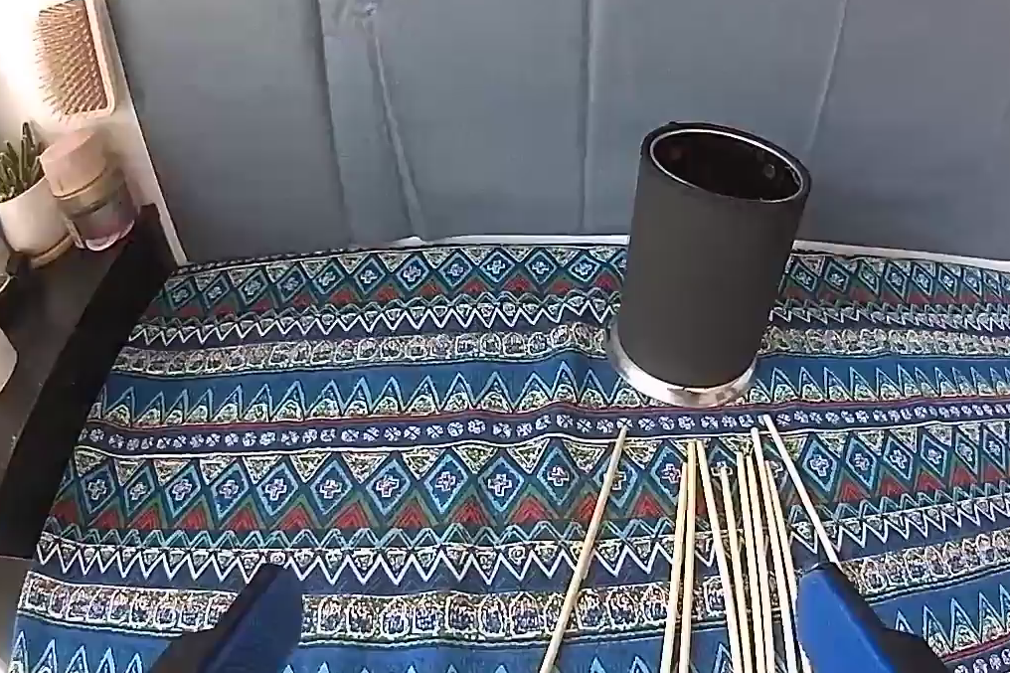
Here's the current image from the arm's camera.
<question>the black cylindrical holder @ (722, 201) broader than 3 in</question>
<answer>Yes</answer>
